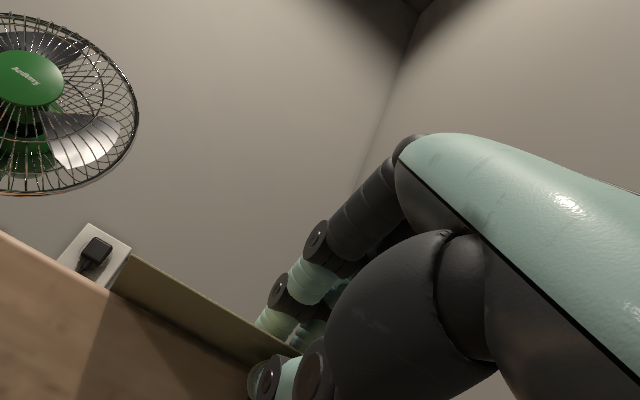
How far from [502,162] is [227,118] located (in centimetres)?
98.1

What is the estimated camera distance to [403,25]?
160.9cm

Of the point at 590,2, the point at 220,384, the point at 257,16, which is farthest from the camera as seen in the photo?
the point at 257,16

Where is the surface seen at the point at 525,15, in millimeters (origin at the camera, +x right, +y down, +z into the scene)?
(389, -349, 848)

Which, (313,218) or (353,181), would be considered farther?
(353,181)

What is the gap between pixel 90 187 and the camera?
0.795 metres

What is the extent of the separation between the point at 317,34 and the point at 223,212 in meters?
0.687

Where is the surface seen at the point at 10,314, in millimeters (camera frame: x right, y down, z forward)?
(-100, 37, 144)

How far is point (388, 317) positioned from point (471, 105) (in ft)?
2.644

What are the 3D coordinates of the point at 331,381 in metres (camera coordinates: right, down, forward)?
(0.002, 0.039, 0.097)

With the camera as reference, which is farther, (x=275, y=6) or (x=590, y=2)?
(x=275, y=6)

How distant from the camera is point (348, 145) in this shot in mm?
1190

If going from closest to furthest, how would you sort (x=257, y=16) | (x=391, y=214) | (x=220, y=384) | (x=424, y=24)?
(x=391, y=214) < (x=220, y=384) < (x=257, y=16) < (x=424, y=24)

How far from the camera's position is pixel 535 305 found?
2.34 inches

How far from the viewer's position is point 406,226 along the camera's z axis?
149 millimetres

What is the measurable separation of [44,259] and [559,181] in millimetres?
160

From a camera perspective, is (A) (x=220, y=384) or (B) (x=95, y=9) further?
(B) (x=95, y=9)

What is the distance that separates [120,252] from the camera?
765 mm

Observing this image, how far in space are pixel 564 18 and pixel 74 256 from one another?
87.2 cm

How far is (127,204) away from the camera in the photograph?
0.816 m

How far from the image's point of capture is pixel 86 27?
36.54 inches

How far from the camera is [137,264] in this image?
13.9cm

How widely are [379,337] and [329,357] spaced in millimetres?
17
